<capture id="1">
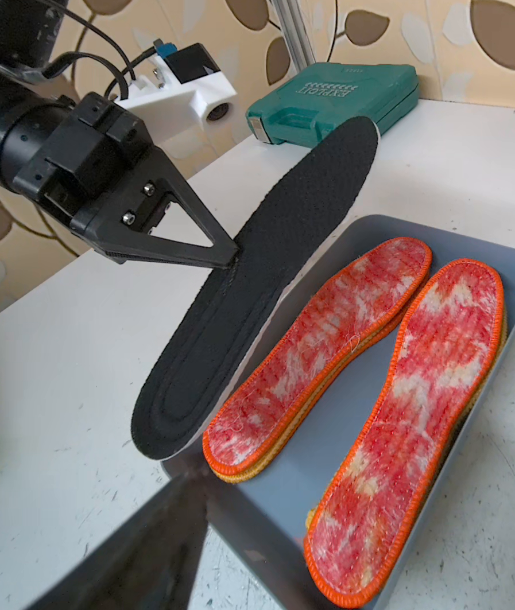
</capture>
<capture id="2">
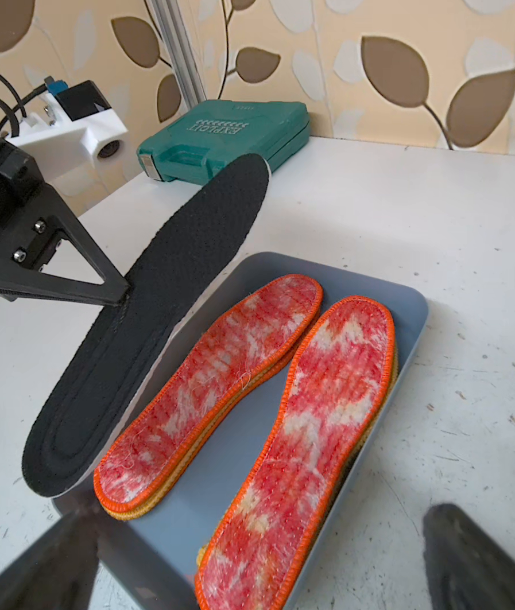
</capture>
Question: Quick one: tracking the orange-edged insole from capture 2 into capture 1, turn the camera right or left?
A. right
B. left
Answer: A. right

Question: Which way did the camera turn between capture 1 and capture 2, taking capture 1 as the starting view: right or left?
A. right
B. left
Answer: A. right

